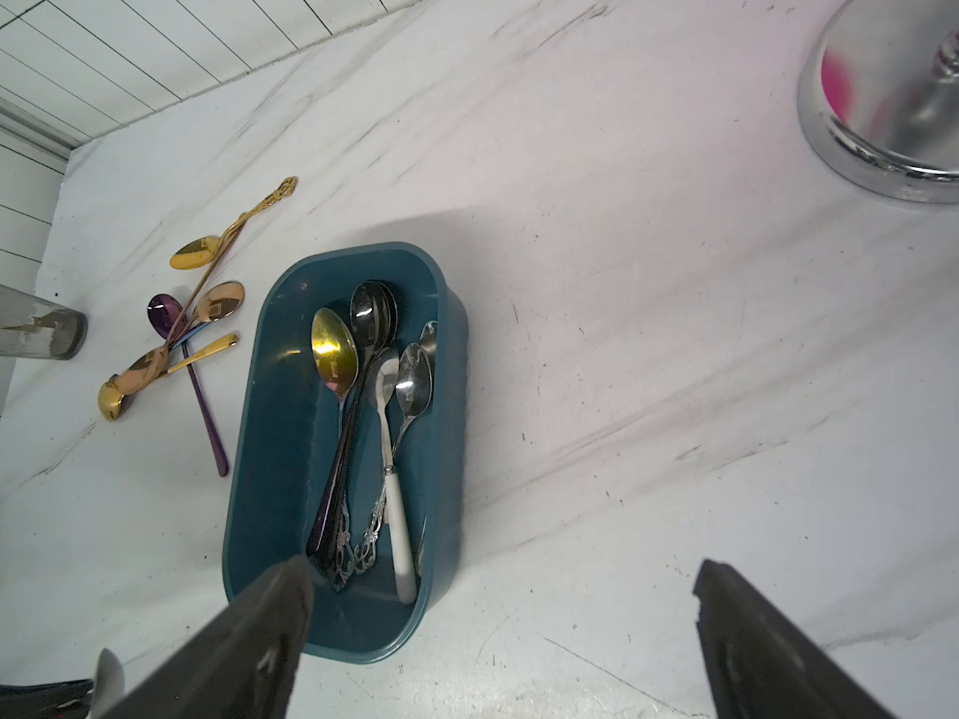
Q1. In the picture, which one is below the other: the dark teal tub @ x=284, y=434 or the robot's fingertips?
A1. The robot's fingertips

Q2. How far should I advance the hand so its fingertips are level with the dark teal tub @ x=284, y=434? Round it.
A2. Approximately 21 cm

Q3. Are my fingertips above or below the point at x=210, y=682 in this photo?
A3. Above

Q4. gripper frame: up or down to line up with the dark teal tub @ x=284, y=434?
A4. Down

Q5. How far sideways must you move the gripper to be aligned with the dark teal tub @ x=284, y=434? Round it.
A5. Left by 17 cm

